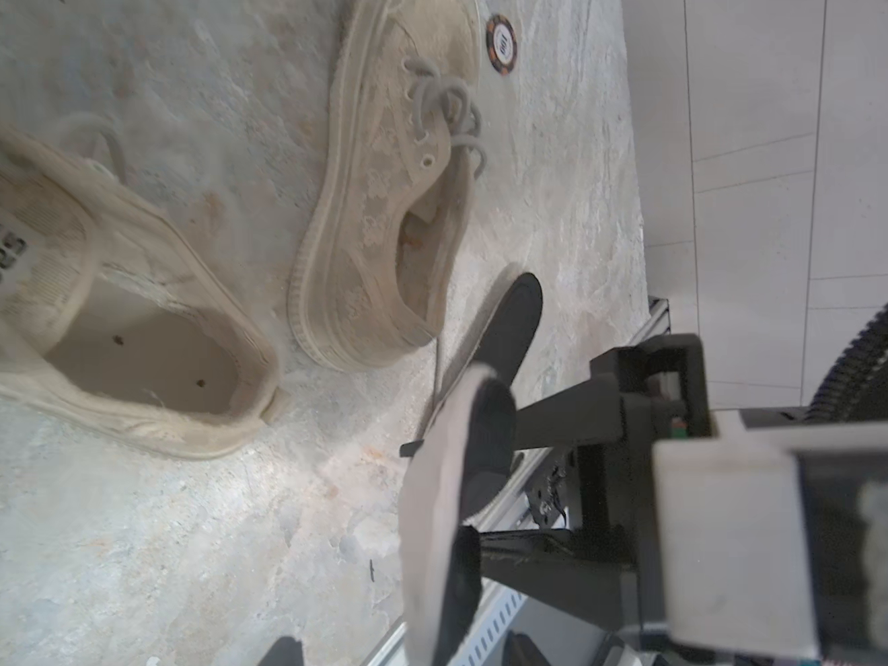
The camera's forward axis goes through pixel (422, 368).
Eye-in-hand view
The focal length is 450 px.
vector from the fingertips to the poker chip, camera axes (x right, y up, z backward), in centimeters? Answer: (8.4, 32.8, -29.0)
How is the insole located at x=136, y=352 positioned relative to the gripper's fingertips? Answer with x, y, z in centimeters, where the camera axes are x right, y up, z backward. Answer: (-12.0, 6.7, -10.5)
In the camera's frame, with x right, y up, z backward, what is the (x, y, z) position of the shoe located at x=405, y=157 in centimeters? Answer: (0.0, 11.8, -23.9)
